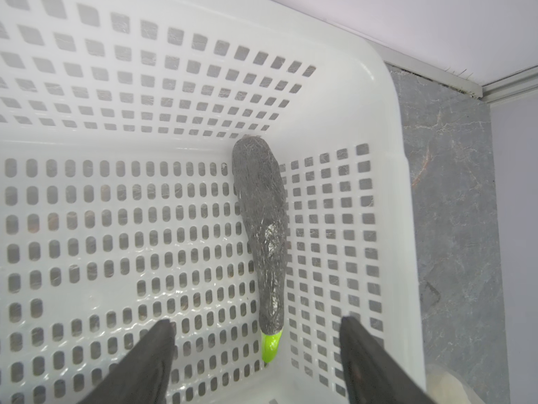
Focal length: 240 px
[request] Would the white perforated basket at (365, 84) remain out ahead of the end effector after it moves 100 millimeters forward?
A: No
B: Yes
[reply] A
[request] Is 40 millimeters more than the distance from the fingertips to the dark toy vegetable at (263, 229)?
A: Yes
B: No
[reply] B
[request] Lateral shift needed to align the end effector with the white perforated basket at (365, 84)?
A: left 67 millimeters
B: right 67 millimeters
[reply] B
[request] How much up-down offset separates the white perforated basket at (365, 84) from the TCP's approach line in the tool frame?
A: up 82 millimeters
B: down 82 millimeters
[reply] A
